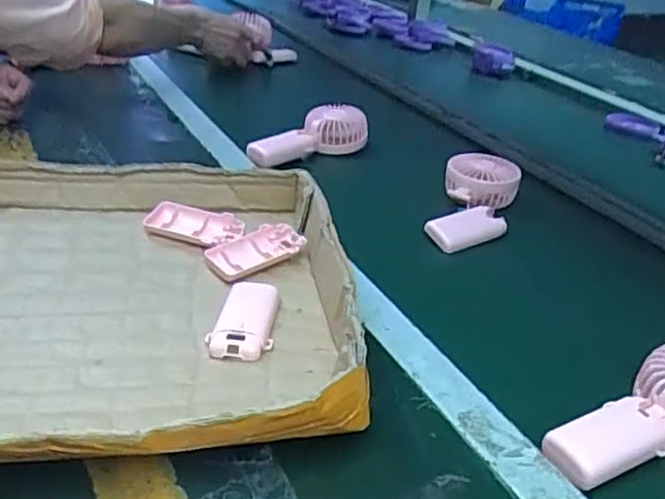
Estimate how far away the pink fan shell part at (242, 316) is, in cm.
53.9
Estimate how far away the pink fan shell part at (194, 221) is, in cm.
65.5
